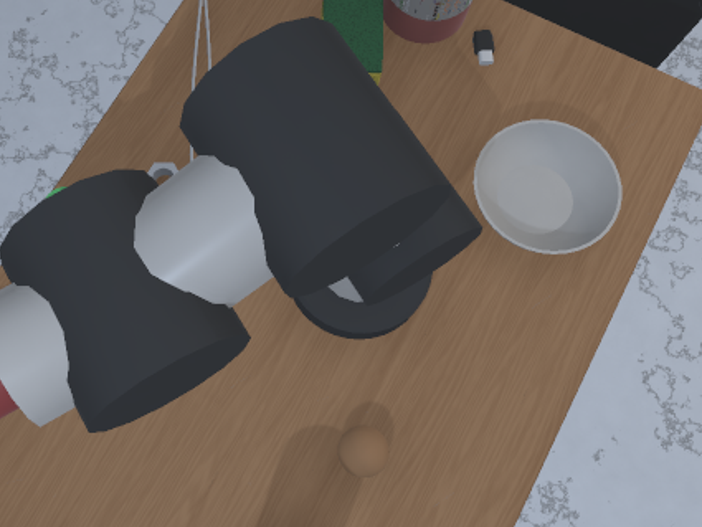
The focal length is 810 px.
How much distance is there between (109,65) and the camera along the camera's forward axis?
66.34 inches

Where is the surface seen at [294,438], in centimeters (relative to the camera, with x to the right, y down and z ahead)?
(-4.9, 15.3, 70.7)

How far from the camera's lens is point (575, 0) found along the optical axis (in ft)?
4.11

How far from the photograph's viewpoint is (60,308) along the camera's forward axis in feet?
1.25

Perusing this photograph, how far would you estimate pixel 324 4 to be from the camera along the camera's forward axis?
31.16 inches

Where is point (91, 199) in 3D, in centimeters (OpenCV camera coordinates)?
(-13.0, -3.3, 39.2)

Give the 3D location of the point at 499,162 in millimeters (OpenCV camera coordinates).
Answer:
(137, -95, 790)

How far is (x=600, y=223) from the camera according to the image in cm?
76.7

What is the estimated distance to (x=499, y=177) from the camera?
0.79 meters

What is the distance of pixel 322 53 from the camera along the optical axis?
392mm

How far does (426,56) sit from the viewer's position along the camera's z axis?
831 mm

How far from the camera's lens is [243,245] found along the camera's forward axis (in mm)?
390
